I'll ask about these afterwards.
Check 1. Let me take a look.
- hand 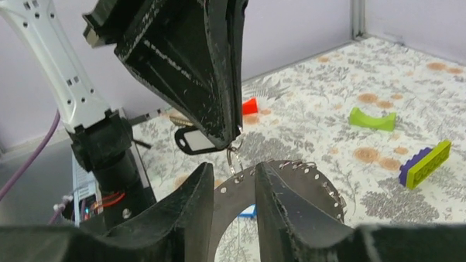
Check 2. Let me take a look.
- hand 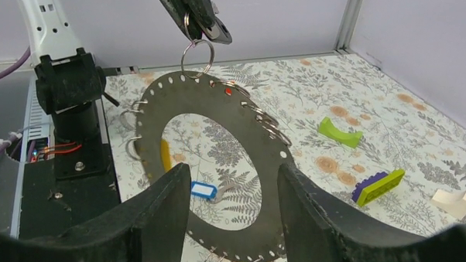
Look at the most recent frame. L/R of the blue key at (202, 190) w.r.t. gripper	left
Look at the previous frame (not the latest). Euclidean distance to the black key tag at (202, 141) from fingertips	8.2cm
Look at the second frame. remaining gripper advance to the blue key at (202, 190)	16.0cm
